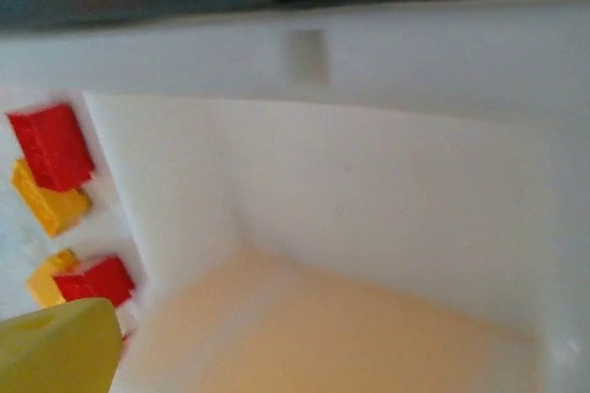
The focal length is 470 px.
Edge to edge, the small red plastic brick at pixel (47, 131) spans 37 mm.
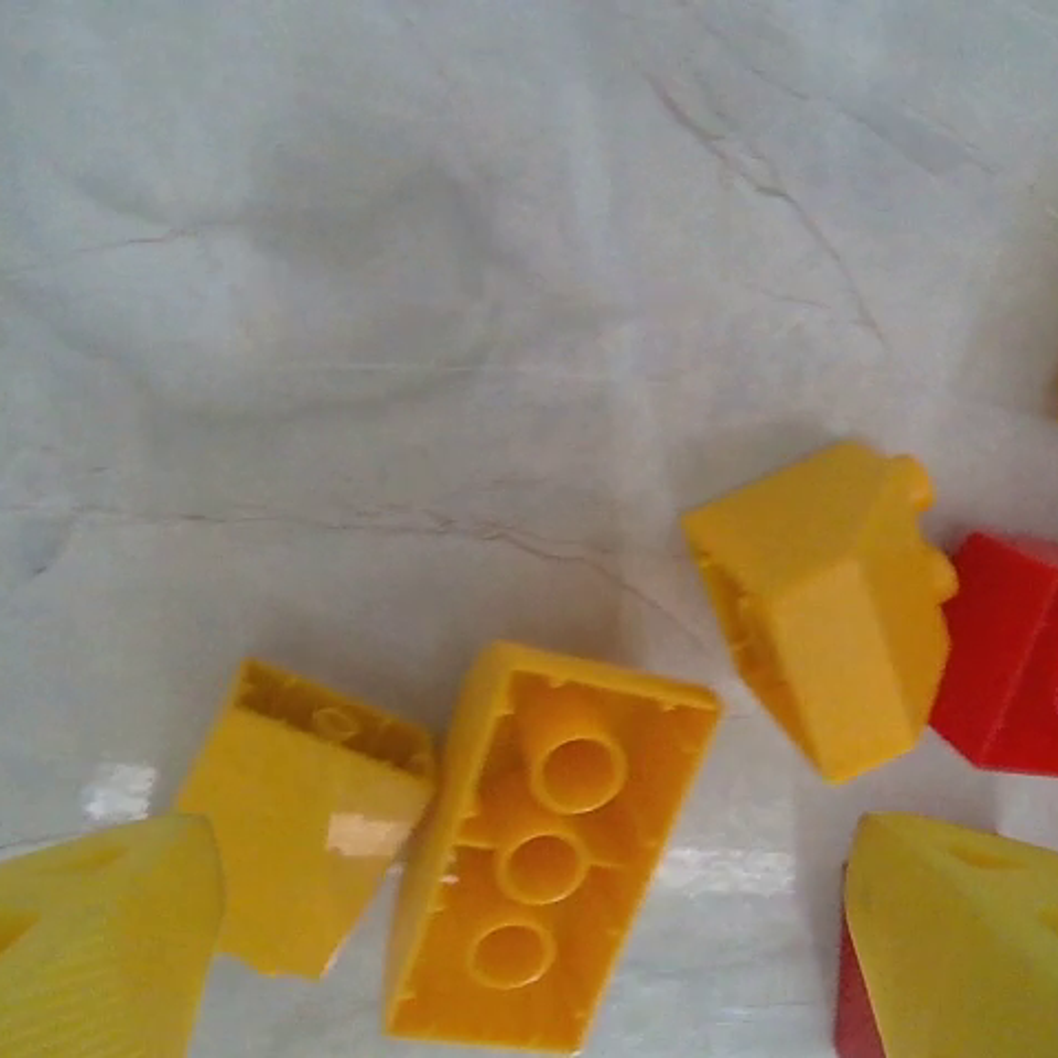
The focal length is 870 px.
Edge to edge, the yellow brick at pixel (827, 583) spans 34 mm.
